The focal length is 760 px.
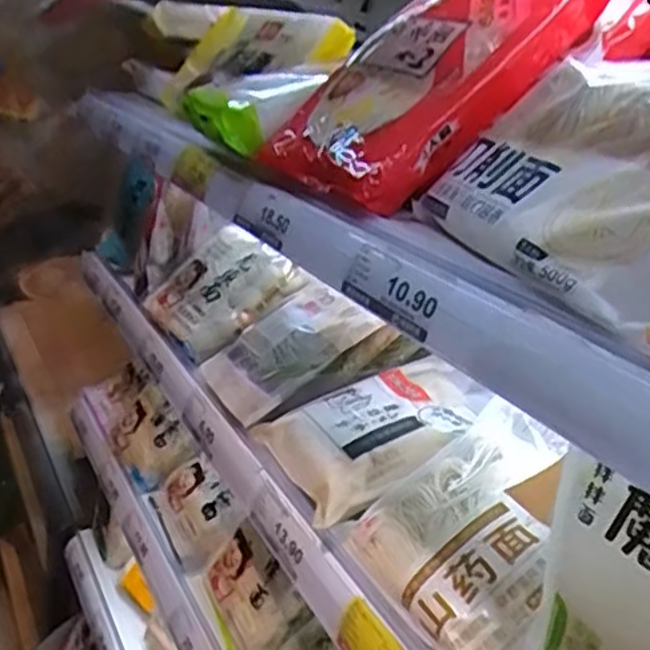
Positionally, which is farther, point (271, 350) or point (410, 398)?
point (271, 350)

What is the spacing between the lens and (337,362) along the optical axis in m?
0.712

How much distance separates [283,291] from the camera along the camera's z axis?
83.8 centimetres

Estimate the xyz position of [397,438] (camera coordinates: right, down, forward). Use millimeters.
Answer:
(57, 90, 613)

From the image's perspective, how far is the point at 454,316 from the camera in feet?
1.300

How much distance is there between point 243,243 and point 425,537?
45.2 cm

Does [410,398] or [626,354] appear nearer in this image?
[626,354]

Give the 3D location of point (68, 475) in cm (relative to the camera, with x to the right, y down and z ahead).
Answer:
(-51.9, 30.5, 153.8)

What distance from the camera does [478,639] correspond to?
467 millimetres

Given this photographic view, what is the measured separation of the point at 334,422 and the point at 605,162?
1.100 ft

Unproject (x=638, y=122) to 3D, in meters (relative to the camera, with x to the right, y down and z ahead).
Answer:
(0.163, -0.106, 0.399)

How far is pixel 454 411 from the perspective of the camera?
652 mm

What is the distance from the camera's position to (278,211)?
1.826 ft

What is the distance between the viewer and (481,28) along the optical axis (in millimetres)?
524

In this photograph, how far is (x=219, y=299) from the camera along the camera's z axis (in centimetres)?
83.9

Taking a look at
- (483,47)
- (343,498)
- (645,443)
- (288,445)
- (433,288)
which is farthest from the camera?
(288,445)

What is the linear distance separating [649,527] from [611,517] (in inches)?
0.76

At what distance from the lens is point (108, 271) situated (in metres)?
1.078

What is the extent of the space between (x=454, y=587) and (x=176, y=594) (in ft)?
1.656

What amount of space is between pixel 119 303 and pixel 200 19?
0.386 meters

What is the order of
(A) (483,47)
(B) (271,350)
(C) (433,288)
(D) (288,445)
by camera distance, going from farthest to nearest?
(B) (271,350), (D) (288,445), (A) (483,47), (C) (433,288)

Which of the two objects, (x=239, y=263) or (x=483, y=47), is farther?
(x=239, y=263)

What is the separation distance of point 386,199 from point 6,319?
1639mm
